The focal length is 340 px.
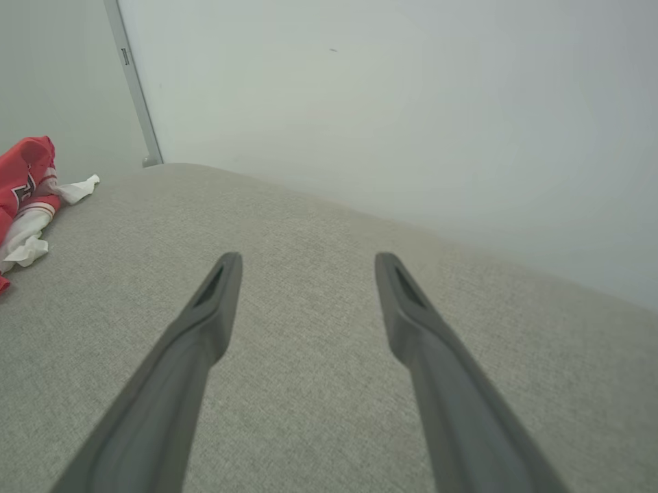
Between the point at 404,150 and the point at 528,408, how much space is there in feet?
1.229

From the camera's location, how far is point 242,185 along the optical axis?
1.562ft

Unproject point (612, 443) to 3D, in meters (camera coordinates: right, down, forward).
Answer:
(0.151, 0.105, 0.179)

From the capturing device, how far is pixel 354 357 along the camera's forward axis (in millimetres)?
219

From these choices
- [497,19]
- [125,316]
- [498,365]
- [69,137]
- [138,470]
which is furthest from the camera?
[69,137]

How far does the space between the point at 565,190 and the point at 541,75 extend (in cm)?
13.3

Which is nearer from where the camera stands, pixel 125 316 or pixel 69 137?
pixel 125 316

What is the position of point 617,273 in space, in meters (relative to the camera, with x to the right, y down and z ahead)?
(0.342, 0.032, 0.408)

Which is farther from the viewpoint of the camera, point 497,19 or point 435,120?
point 435,120

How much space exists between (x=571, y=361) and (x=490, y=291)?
0.075 metres

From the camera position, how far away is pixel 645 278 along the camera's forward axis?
0.393m

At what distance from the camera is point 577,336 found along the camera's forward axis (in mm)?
244

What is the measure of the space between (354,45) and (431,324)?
0.485m

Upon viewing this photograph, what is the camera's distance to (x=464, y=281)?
0.292m

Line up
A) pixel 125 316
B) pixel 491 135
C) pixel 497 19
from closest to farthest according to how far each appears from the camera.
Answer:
1. pixel 125 316
2. pixel 497 19
3. pixel 491 135

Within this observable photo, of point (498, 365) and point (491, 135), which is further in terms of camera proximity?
point (491, 135)

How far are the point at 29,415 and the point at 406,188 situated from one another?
487 mm

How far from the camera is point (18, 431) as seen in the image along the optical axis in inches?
6.91

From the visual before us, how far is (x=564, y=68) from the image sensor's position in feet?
1.145

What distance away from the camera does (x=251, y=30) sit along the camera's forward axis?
544 millimetres

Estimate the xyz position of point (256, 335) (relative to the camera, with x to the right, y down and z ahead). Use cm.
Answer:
(-5.1, 6.3, 23.2)

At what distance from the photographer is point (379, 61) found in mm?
452

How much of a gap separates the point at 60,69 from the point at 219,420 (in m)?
0.843
